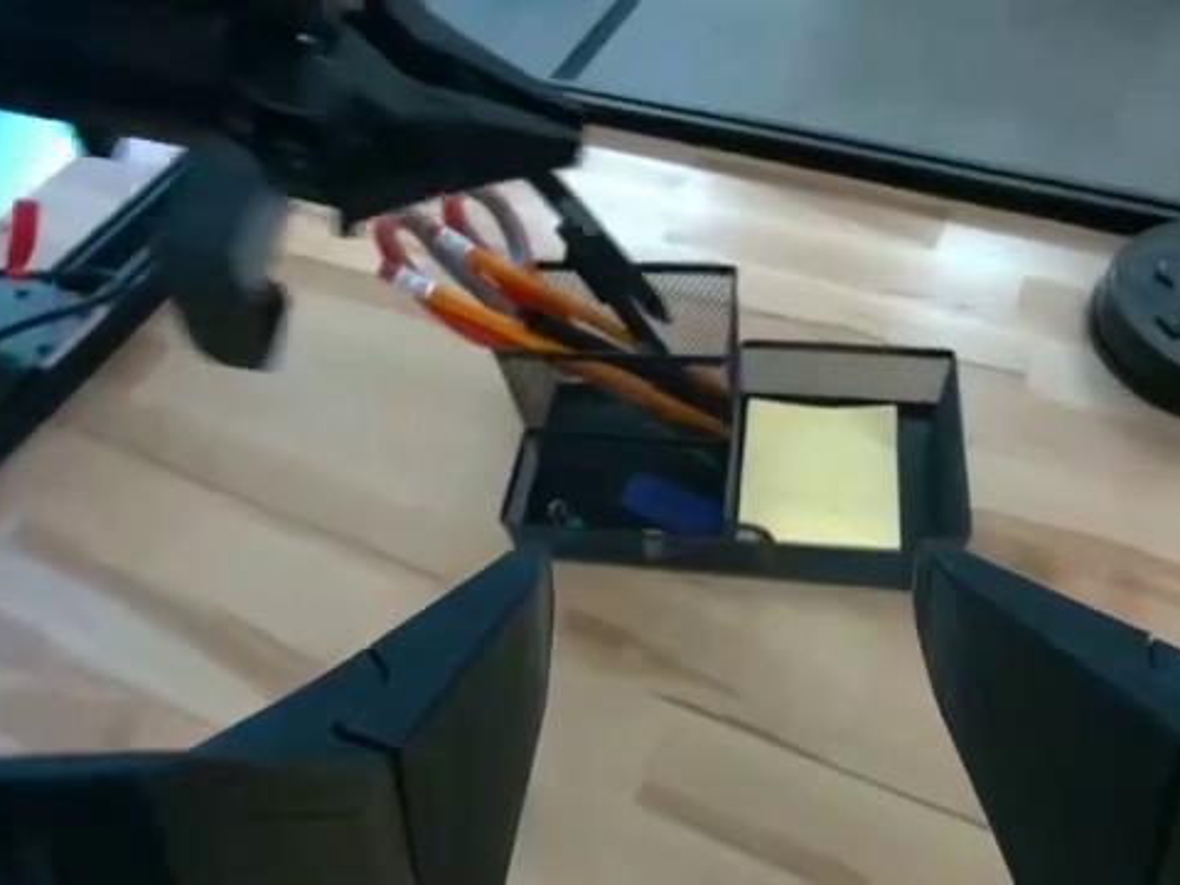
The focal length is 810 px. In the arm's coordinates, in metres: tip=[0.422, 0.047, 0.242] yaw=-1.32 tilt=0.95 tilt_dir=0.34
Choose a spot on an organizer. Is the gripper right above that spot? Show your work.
Organizer: pixel (596, 451)
Where the gripper would land: (780, 838)
Gap right in the picture ≈ -0.085 m
Gap up in the picture ≈ 0.186 m
Picture right, in the arm's axes = (cos(yaw), sin(yaw)) = (cos(-1.32), sin(-1.32)) = (0.248, -0.969)
Picture up, in the arm's axes = (-sin(yaw), cos(yaw)) = (0.969, 0.248)
Move = gap right × picture right + gap up × picture up = -0.085 × (0.248, -0.969) + 0.186 × (0.969, 0.248) = (0.159, 0.128) m
Goal = tip + move = (0.422, 0.047) + (0.159, 0.128) = (0.581, 0.175) m
Length of the move = √(0.159² + 0.128²) = 0.204 m
Lined up (within 0.02 m)? 0.204 ≥ 0.02, so no
